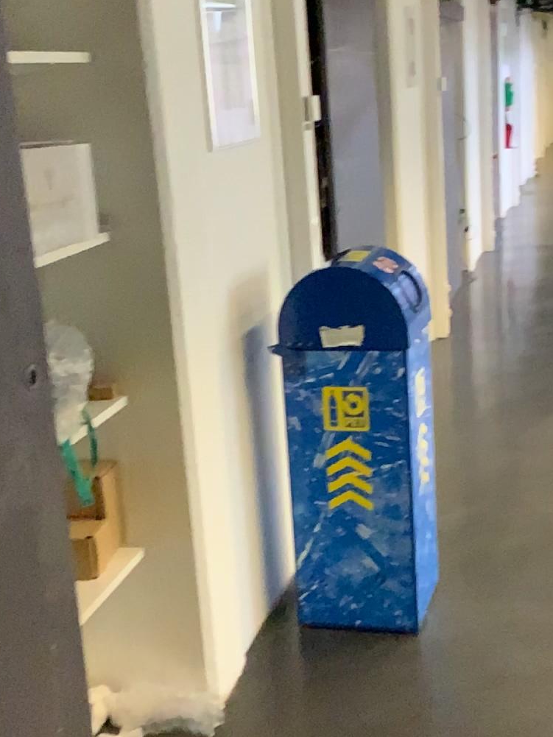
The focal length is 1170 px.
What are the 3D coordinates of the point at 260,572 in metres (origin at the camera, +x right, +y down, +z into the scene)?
(-0.05, 0.64, 3.71)

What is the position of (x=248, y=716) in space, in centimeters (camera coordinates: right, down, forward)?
(-7, 89, 302)

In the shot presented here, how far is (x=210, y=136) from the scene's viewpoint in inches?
126

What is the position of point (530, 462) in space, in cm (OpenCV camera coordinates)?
(103, 38, 470)

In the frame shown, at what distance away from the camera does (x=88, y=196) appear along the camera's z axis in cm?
273

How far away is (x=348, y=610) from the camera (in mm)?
3396

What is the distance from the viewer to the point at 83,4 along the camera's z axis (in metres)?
2.62

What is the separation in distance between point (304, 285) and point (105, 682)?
1.15 metres

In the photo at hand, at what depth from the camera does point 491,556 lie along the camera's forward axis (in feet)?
12.7

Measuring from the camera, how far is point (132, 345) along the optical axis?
2.86 m

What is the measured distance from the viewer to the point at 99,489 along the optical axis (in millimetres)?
2866

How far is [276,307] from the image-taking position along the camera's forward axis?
3.24m

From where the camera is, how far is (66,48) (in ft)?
8.70
